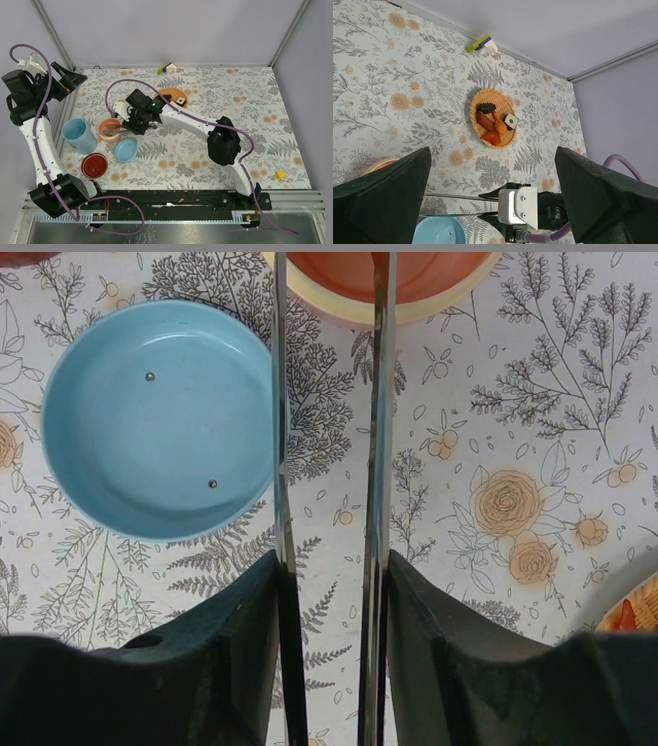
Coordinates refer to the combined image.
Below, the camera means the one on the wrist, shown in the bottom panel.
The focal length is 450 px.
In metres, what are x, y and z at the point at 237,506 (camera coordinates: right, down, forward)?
(-0.042, 0.004, 0.207)

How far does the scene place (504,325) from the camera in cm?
23.1

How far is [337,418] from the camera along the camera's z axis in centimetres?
24.0

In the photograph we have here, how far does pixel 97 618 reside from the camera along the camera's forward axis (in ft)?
0.856

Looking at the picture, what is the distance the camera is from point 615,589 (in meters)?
0.269

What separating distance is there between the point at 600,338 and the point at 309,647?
9.40 inches

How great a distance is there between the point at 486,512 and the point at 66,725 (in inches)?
9.67

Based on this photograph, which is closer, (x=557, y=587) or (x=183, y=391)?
(x=183, y=391)

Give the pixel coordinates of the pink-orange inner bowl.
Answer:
[435,271]

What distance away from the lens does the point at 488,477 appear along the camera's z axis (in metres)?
0.250

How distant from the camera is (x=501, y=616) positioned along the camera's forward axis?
10.65 inches

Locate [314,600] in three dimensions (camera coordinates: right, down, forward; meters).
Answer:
(-0.009, 0.061, 0.263)

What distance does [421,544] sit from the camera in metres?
0.258

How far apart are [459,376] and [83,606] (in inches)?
9.83

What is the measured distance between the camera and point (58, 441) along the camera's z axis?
0.204m

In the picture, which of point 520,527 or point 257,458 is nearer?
point 257,458

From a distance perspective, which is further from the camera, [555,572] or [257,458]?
[555,572]
